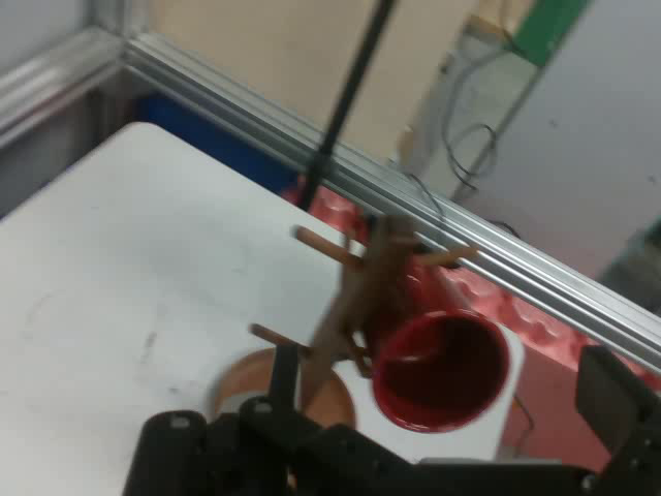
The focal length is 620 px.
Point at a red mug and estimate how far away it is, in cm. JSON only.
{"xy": [439, 355], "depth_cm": 49.9}
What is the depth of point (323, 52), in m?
0.93
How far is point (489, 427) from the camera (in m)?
0.70
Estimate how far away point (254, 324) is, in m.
0.50
